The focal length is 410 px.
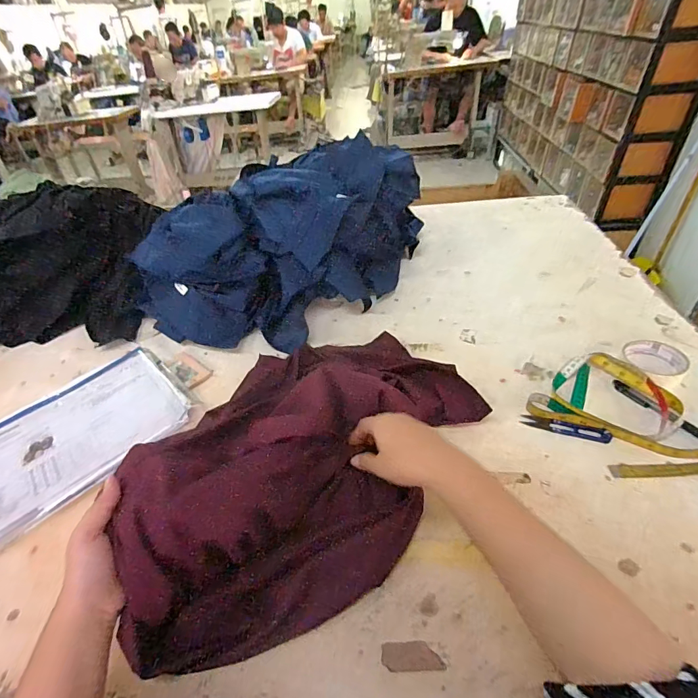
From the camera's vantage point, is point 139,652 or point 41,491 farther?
point 41,491

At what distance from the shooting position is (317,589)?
0.396 m

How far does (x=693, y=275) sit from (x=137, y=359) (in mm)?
2054

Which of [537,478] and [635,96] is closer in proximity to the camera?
[537,478]

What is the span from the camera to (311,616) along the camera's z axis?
1.270 feet

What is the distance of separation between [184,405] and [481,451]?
17.37 inches

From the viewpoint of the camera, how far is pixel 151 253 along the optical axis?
2.751 feet

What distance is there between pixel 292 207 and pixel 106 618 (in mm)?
729

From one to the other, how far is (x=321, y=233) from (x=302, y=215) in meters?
0.058

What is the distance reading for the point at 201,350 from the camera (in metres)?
0.758

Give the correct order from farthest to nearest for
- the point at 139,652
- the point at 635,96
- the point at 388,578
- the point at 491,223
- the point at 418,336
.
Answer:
the point at 635,96 > the point at 491,223 > the point at 418,336 > the point at 388,578 > the point at 139,652

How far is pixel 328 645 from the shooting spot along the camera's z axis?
1.221 feet

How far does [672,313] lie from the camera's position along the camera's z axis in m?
0.738

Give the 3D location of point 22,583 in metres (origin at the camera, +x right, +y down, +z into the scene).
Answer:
(-0.379, 0.272, 0.431)

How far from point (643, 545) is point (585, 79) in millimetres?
2458

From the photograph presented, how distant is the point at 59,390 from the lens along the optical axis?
0.676m

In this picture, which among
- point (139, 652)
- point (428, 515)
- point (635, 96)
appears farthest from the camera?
point (635, 96)

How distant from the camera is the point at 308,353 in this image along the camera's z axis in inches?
26.79

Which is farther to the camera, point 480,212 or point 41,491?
point 480,212

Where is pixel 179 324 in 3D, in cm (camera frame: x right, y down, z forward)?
(-33.2, -4.7, 77.9)

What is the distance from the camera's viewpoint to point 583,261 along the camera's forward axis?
910mm

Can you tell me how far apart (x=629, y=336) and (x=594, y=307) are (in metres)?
0.101

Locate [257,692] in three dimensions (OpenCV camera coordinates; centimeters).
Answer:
(-8.4, 31.6, 34.9)
